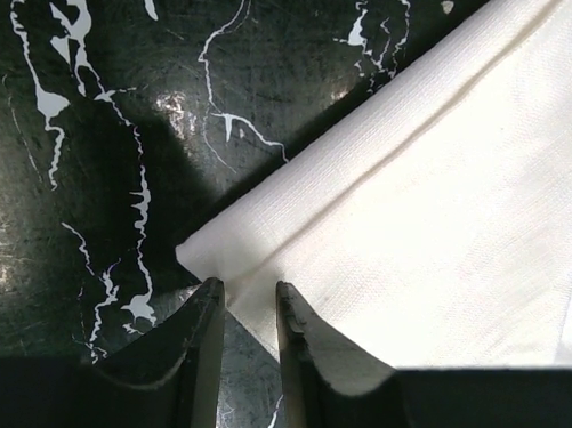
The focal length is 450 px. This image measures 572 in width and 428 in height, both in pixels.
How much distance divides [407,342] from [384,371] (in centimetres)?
12.3

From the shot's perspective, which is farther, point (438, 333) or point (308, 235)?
point (438, 333)

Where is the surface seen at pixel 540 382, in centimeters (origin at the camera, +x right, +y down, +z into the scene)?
(1.9, 1.3, 3.4)

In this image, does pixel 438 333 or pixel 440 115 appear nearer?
pixel 440 115

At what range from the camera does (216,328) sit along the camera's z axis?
11.4 cm

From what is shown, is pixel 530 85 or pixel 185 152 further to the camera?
pixel 530 85

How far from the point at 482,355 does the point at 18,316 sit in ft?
0.65

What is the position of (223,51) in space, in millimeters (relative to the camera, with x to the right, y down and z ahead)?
(-19, -49, 136)

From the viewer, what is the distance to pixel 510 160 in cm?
18.5

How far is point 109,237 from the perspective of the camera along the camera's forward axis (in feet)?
0.45

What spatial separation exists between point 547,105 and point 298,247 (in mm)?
116

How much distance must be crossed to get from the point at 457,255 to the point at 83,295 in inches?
5.71

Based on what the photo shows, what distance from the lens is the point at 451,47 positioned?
0.16 m

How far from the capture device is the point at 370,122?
15.4 centimetres

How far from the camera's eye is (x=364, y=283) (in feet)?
0.57

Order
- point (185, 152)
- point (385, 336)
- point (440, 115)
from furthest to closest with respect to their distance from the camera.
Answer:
point (385, 336), point (440, 115), point (185, 152)

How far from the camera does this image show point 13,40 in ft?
0.37

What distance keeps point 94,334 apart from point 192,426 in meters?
0.09

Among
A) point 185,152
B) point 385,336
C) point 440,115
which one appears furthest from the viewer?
point 385,336

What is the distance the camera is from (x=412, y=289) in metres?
0.18

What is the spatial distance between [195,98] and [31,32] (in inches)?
1.84

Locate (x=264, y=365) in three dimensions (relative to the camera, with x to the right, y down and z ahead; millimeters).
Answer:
(-9, 61, 175)

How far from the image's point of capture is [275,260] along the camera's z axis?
0.509 ft
